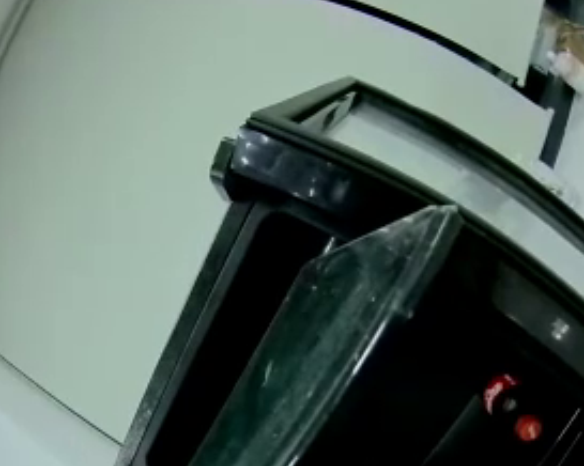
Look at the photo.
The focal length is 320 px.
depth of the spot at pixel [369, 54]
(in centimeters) 99.5 cm
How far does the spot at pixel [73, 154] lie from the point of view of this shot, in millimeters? 1027 mm
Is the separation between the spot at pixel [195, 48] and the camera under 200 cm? Yes
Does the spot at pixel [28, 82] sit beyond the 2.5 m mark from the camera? No
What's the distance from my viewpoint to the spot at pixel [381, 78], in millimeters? 984 mm
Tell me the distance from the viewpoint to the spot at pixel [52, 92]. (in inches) 41.9 in
